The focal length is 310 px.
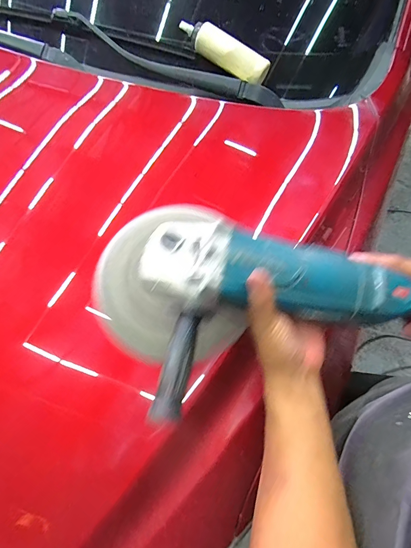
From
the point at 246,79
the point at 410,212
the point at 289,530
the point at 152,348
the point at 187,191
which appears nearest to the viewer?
the point at 289,530

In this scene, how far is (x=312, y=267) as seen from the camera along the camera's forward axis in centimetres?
33.1

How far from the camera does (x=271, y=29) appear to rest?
0.677 metres

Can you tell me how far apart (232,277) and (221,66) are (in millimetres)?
539

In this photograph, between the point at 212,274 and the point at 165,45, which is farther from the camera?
the point at 165,45

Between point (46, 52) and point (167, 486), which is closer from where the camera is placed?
point (167, 486)

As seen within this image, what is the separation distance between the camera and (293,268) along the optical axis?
1.072 ft

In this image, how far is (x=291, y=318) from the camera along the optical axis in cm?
33.4

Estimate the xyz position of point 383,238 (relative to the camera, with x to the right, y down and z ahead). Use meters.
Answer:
(0.927, -0.187, 1.606)

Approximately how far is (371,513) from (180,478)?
251 millimetres

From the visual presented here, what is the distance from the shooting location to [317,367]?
1.119ft

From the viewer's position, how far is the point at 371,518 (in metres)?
0.283

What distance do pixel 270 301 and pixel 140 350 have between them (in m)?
0.199

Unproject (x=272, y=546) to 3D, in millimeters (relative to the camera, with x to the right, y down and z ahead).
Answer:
(58, 237, 268)

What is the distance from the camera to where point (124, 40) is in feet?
2.232

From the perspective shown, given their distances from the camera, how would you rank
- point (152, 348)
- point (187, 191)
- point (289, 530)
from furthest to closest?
1. point (187, 191)
2. point (152, 348)
3. point (289, 530)

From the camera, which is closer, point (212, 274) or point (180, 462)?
point (212, 274)

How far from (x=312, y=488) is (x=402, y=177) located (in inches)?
78.63

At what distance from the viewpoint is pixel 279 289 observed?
320 mm

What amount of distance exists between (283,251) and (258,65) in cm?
48.3

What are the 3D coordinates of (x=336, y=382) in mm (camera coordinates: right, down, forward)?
(283, 234, 665)

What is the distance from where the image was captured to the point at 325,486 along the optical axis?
0.291 m

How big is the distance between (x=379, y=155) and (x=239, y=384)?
876 millimetres
